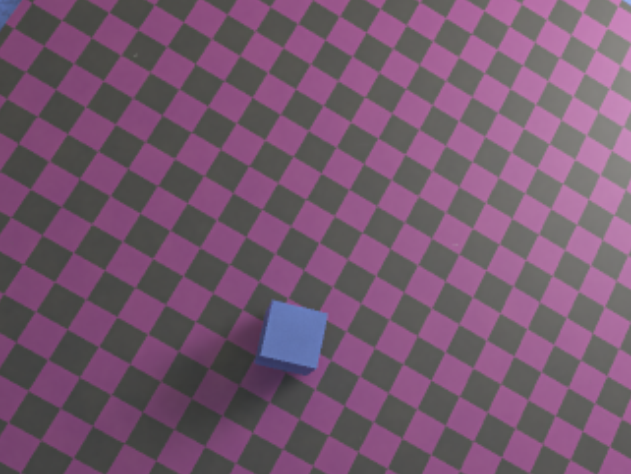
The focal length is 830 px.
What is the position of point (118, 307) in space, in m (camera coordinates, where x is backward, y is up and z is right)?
(-0.400, -0.035, -0.095)

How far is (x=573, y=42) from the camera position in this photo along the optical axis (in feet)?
1.612

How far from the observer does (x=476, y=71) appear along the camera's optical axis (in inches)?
18.66

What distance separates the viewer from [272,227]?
0.426m

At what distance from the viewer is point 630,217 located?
466 millimetres

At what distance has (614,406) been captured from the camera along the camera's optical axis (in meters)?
0.432

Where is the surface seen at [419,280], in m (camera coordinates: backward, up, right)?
(-0.433, -0.023, 0.055)

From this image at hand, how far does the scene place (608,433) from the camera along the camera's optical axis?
42.7cm

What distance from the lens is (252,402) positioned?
398 millimetres

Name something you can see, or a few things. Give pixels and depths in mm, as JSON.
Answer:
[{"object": "block", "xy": [291, 339], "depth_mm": 383}]

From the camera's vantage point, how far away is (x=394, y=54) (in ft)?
1.534
